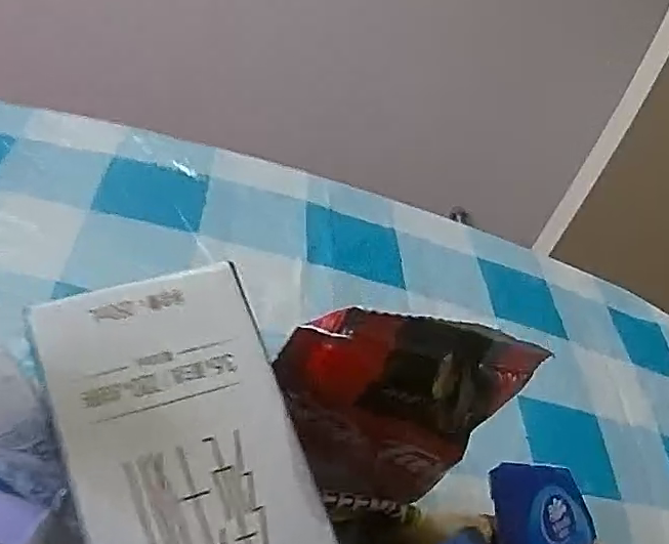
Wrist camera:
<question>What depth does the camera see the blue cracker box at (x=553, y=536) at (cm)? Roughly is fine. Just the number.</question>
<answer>21</answer>
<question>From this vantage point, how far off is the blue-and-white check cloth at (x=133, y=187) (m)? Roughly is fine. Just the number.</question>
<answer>0.32</answer>
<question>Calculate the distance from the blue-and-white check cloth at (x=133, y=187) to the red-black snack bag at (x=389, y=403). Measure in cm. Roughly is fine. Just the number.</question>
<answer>22</answer>
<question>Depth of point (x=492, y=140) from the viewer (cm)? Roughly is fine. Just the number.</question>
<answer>142</answer>
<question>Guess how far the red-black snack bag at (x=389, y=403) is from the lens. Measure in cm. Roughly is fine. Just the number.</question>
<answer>15</answer>
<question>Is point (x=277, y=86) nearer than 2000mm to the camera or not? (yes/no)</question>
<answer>yes</answer>
